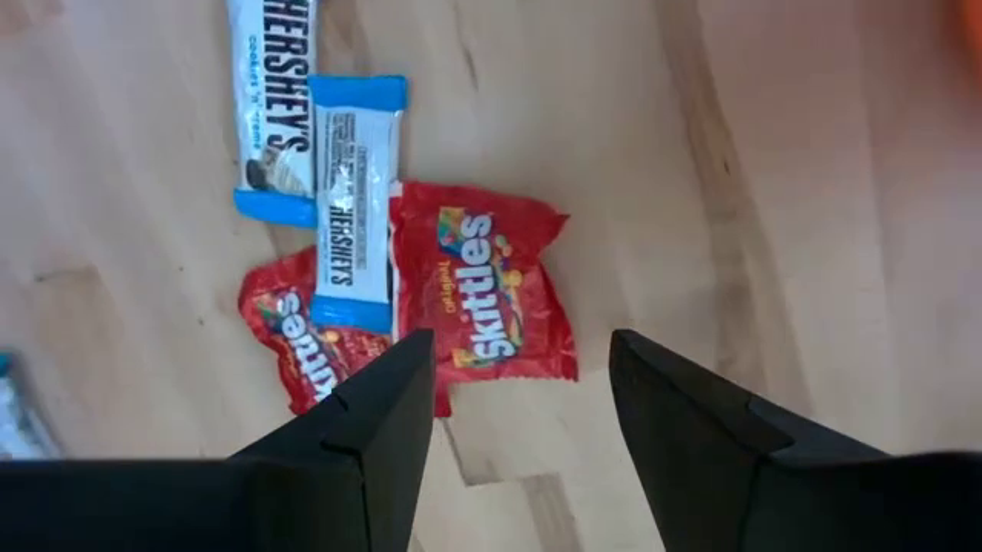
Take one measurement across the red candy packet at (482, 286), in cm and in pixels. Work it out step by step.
True span ~ 7.4 cm
Endpoints: (476, 189), (489, 380)
Apparent span = sqrt((489 - 476)**2 + (380 - 189)**2) = 191 px
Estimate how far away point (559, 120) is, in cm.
17.5
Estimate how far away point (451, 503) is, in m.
0.227
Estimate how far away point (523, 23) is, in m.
0.167
